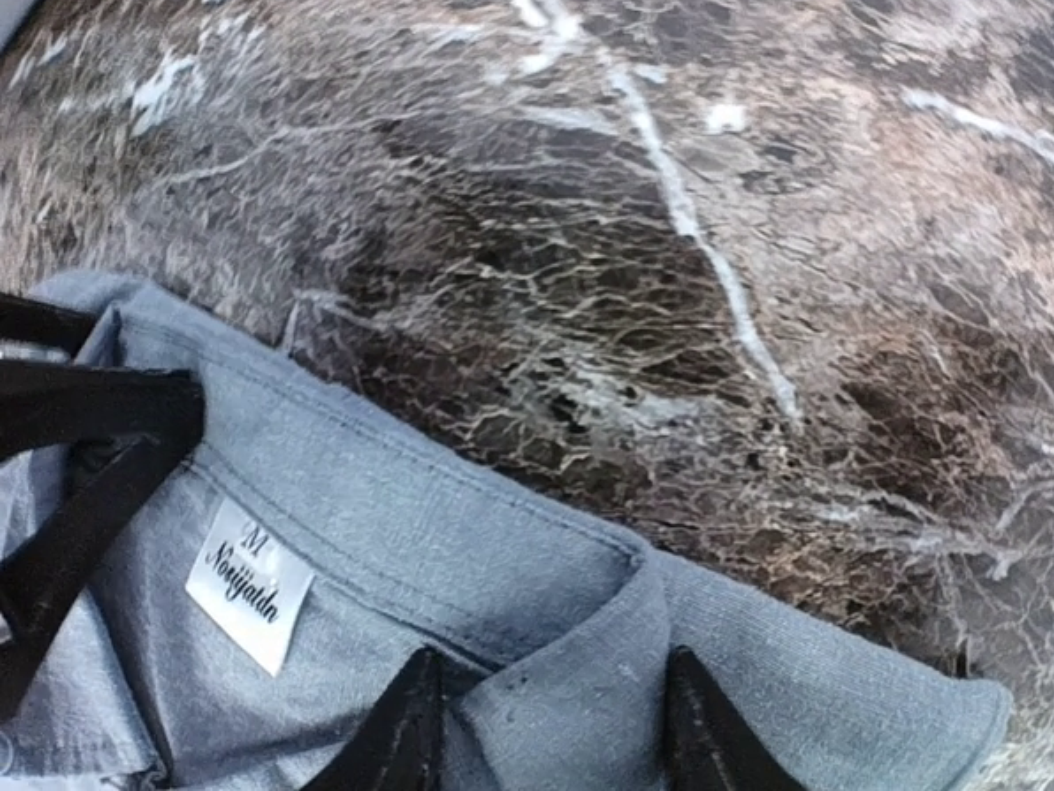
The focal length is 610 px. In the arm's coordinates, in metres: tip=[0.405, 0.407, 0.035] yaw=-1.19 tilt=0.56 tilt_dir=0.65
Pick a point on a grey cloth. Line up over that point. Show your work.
Grey cloth: at (556, 613)
Spot straight below the gripper: (552, 675)
Error right in the picture ~ 0.000 m
Error up in the picture ~ 0.012 m
Picture right, in the arm's axes = (cos(yaw), sin(yaw)) = (cos(-1.19), sin(-1.19)) = (0.372, -0.928)
Picture up, in the arm's axes = (-sin(yaw), cos(yaw)) = (0.928, 0.372)
Move = error right * picture right + error up * picture up = 0.000 * (0.372, -0.928) + 0.012 * (0.928, 0.372) = (0.011, 0.004) m
New position = tip + move = (0.405, 0.407) + (0.011, 0.004) = (0.416, 0.411) m
Length of the move = sqrt(0.011**2 + 0.004**2) = 0.012 m
Lined up to begin with (within 0.02 m)? 0.012 < 0.02, so yes
